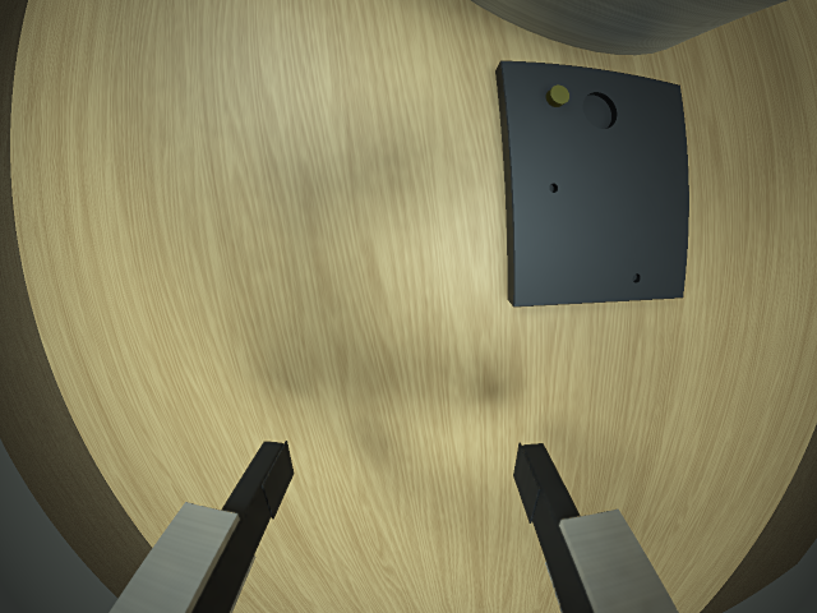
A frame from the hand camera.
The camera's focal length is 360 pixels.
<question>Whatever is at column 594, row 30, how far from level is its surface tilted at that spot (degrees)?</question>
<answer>87</answer>
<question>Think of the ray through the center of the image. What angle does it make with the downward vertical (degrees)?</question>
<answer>17</answer>
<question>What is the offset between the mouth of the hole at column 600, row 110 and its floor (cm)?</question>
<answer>0.5</answer>
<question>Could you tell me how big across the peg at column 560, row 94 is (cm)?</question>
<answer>0.8</answer>
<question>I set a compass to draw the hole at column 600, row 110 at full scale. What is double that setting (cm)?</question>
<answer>1.7</answer>
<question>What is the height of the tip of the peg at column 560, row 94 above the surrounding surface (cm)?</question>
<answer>0.7</answer>
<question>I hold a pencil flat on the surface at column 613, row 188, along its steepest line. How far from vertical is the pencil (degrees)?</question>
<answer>90</answer>
